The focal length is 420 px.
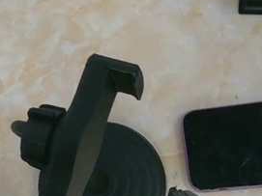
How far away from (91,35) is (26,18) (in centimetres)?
7.3

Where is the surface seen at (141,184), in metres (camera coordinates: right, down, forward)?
(0.008, 0.073, 0.349)

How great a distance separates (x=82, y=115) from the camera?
0.538ft

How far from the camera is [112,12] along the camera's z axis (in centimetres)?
42.3

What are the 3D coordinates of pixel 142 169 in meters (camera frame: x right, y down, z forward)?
(0.009, 0.061, 0.354)

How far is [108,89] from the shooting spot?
0.570ft

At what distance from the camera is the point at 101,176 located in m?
0.347

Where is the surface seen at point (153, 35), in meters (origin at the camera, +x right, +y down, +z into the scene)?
(0.019, -0.058, 0.411)

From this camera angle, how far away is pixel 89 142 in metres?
0.168

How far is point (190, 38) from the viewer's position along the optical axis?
40.6 cm

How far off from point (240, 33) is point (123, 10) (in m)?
0.111

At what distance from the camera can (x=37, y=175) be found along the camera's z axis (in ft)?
1.233

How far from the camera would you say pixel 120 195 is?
0.346 meters

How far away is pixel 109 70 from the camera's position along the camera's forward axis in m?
0.171
